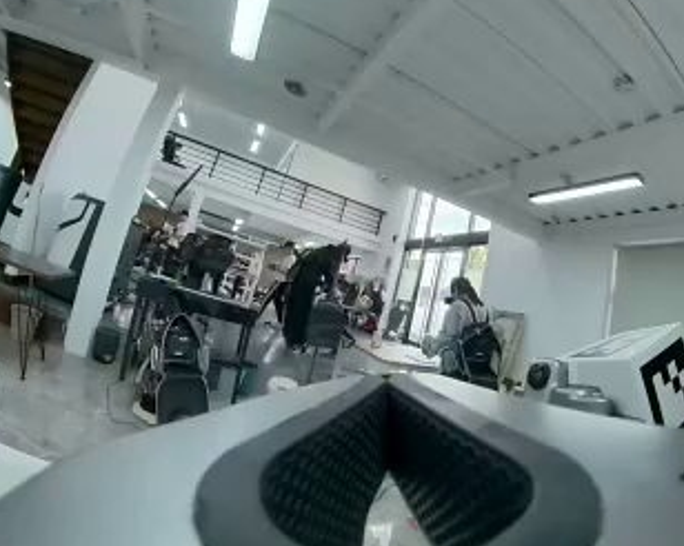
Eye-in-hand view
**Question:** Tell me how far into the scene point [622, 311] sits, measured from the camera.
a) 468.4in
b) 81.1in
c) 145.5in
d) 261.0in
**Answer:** c) 145.5in

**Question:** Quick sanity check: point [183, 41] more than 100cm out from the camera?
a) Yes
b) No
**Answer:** a) Yes

